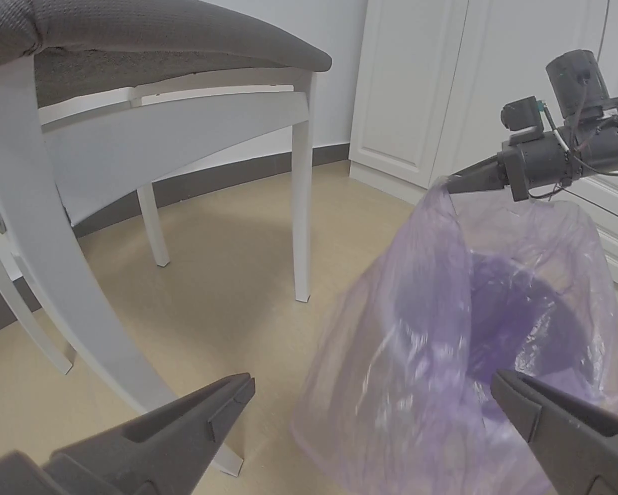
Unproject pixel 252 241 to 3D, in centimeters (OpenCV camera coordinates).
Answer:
(-15.4, -1.6, 72.0)

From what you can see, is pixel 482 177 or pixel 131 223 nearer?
pixel 482 177

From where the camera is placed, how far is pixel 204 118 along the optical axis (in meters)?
0.147

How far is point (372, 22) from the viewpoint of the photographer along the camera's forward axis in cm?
76.2

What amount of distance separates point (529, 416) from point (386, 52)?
1.064m

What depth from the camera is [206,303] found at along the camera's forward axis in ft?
1.749

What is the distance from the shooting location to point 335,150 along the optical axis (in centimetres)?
130.3

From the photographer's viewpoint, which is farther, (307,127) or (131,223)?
(131,223)

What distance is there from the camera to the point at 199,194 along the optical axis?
95.7 cm

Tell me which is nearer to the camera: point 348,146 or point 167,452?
point 167,452

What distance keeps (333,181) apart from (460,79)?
0.641 m

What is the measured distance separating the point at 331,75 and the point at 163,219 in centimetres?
91.5

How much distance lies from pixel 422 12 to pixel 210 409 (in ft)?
3.436

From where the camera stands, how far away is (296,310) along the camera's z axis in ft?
1.703

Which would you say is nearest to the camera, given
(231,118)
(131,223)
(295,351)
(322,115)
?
(231,118)

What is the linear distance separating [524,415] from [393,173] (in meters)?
0.997

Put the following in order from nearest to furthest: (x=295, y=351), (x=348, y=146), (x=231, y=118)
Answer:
(x=231, y=118) → (x=295, y=351) → (x=348, y=146)

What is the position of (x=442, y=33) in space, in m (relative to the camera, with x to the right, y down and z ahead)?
(0.381, -0.682, 0.596)

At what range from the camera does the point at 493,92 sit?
0.557 m

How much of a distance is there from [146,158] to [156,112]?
0.023m

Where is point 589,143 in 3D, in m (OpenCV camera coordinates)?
(0.252, -0.101, 0.141)

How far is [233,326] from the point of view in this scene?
0.484m

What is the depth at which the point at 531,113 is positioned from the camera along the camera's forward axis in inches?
6.90
